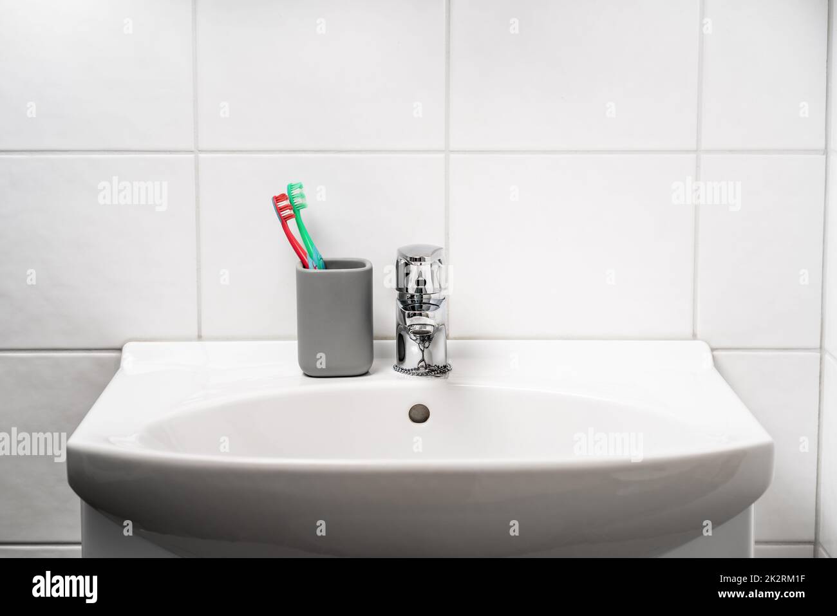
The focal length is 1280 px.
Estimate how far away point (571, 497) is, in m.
0.998
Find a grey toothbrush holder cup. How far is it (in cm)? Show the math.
Location: (335, 318)
Endpoints: (332, 376), (337, 259)
Size in pixels = √((337 - 332)² + (376 - 259)²) = 117 px
Physical size ≈ 10.9 cm
Distance = focal length · physical size / size in pixels = 1280 · 10.9 / 117 = 119.2 cm
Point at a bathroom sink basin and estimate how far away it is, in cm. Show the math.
Location: (434, 471)
Endpoints: (67, 456), (771, 451)
Size in pixels = √((771 - 67)² + (456 - 451)²) = 704 px
Physical size ≈ 58.1 cm
Distance = focal length · physical size / size in pixels = 1280 · 58.1 / 704 = 105.6 cm
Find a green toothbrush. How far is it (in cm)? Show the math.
Location: (304, 234)
Endpoints: (292, 183), (318, 269)
Size in pixels = √((318 - 292)² + (269 - 183)²) = 90 px
Physical size ≈ 8.4 cm
Distance = focal length · physical size / size in pixels = 1280 · 8.4 / 90 = 119.5 cm
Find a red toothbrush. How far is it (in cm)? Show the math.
Location: (284, 219)
Endpoints: (276, 195), (307, 269)
Size in pixels = √((307 - 276)² + (269 - 195)²) = 80 px
Physical size ≈ 7.5 cm
Distance = focal length · physical size / size in pixels = 1280 · 7.5 / 80 = 120.0 cm
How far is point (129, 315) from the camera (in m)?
1.270
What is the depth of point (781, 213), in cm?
125.2
